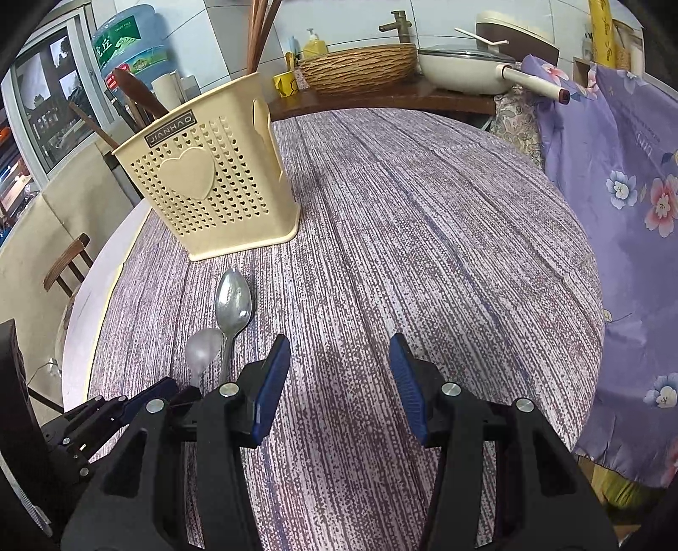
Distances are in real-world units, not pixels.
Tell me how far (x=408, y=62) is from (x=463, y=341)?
0.788 m

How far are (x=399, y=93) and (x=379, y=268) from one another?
24.38 inches

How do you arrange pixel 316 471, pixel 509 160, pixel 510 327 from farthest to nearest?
pixel 509 160, pixel 510 327, pixel 316 471

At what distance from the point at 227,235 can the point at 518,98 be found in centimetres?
72.8

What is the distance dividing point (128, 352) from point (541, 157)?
879mm

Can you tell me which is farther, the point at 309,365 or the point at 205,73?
the point at 205,73

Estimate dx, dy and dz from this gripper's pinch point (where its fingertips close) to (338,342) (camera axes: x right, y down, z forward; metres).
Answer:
(-0.002, 0.010, 0.041)

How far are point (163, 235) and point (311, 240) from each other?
0.253m

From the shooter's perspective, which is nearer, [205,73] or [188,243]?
[188,243]

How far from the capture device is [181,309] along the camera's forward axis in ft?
0.723

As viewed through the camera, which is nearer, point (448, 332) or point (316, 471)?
point (316, 471)

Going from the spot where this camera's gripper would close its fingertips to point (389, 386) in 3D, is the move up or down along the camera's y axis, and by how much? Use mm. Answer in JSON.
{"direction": "down", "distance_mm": 31}

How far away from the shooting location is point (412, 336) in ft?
0.531

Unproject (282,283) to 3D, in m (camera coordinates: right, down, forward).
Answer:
(-0.048, 0.008, 0.215)

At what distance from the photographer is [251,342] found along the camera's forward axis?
0.183m

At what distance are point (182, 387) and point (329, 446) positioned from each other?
0.126 metres

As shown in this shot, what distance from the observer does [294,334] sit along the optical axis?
0.181 m

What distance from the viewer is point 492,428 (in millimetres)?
61

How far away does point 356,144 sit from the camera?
1.195ft

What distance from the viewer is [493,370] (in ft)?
0.436

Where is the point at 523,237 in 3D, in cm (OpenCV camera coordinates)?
(16.6, -3.3, 19.1)

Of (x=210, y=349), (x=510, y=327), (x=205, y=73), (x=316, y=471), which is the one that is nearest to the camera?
(x=316, y=471)

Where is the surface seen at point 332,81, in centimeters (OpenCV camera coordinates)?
(-2.2, -55.0, 59.8)

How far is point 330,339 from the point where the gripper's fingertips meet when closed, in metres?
0.045

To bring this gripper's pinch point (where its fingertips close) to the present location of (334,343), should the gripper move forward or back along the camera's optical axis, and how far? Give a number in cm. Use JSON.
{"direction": "forward", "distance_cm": 4.2}

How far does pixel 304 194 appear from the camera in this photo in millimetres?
296

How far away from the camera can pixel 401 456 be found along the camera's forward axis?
0.115 m
